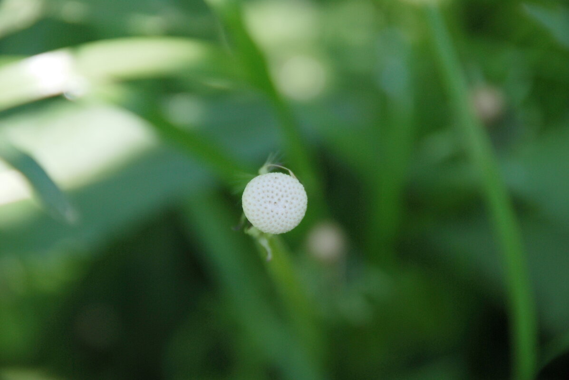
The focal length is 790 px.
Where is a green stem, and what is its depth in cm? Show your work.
Pixel: (291, 292)
Opposite edges: (254, 227), (320, 362)
Span in the image = √((320 - 254)² + (362 - 227)²) = 150 px
Real span ≈ 2.8 cm
Distance = focal length · real span / span in the image = 790 · 2.8 / 150 = 14.7 cm
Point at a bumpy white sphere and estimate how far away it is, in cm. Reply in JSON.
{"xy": [274, 202], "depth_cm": 11.1}
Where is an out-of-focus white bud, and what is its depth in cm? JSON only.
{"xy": [326, 242], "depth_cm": 17.0}
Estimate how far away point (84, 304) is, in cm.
20.0
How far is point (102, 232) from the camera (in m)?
0.168
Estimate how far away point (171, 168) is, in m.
0.177
